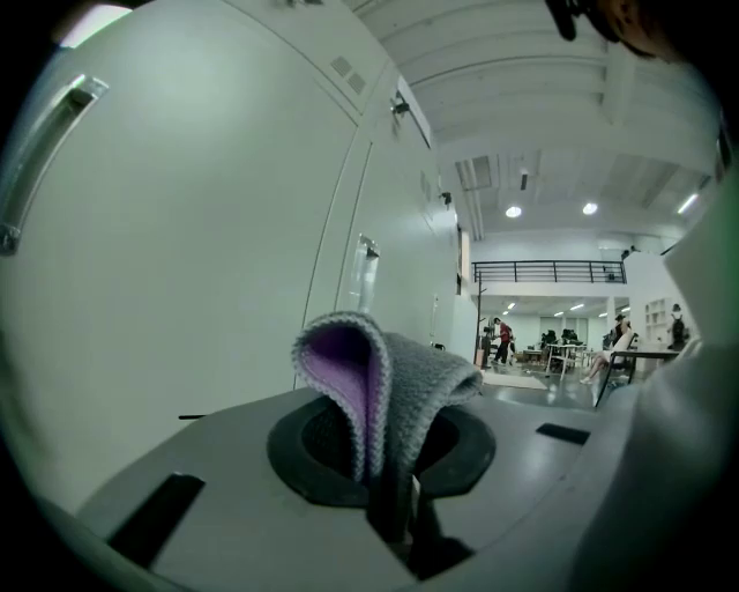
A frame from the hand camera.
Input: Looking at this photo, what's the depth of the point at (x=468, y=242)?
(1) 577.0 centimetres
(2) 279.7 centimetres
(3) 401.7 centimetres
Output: 1
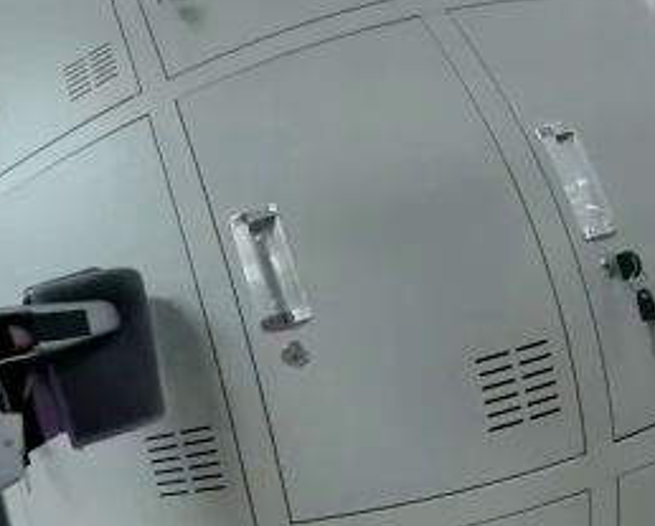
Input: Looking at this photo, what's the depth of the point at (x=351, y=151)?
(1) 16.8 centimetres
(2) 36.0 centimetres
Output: 2
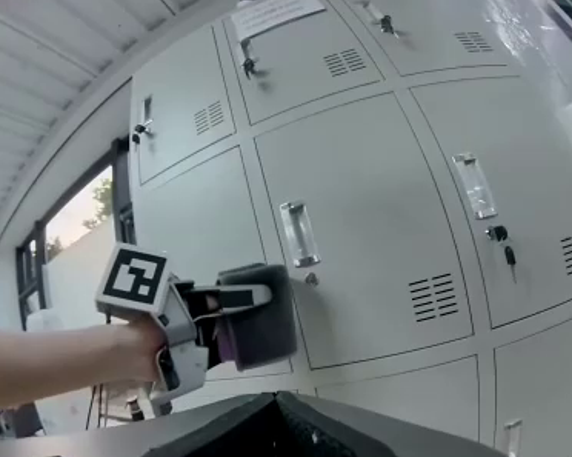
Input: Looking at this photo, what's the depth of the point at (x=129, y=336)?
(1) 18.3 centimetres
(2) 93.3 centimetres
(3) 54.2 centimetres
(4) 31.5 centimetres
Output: 1
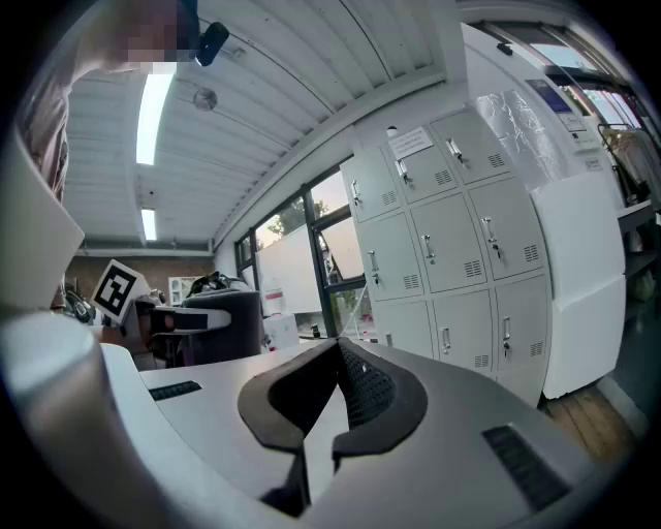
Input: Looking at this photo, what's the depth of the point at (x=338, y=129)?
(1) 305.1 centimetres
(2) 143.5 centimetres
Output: 2
